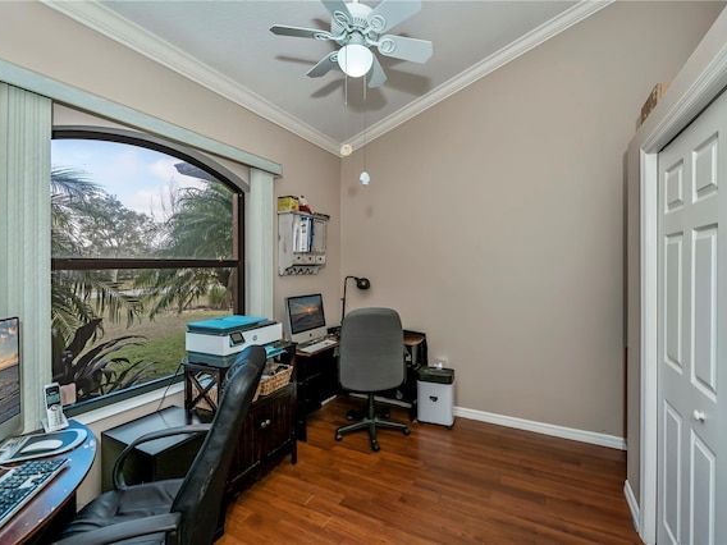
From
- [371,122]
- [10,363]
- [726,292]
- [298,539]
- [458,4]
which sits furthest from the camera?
[371,122]

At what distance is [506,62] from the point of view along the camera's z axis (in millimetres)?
2860

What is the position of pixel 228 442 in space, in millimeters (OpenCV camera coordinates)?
(-399, 506, 1033)

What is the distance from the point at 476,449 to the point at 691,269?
1901 millimetres

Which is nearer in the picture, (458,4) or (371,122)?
(458,4)

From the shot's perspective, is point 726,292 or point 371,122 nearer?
point 726,292

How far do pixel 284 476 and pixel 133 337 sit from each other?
4.26ft

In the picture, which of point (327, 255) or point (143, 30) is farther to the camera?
point (327, 255)

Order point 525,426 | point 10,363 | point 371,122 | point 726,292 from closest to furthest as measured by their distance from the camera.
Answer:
point 726,292
point 10,363
point 525,426
point 371,122

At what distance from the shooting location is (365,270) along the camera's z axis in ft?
11.9

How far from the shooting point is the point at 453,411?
3.03 meters

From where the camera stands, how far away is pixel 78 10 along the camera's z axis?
1690 millimetres

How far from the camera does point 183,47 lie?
212 cm

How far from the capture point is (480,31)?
2534mm

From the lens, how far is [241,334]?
2.12 meters

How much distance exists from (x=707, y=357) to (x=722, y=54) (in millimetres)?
987

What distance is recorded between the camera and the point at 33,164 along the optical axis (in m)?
1.59

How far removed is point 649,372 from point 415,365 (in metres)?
1.83

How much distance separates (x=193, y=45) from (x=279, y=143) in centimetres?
95

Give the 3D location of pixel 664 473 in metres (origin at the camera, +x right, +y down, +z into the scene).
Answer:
(1.40, 0.94, 1.51)

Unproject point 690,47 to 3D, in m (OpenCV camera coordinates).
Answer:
(2.26, -1.55, 2.22)

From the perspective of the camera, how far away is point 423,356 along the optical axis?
3226 mm

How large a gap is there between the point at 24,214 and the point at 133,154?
71 centimetres
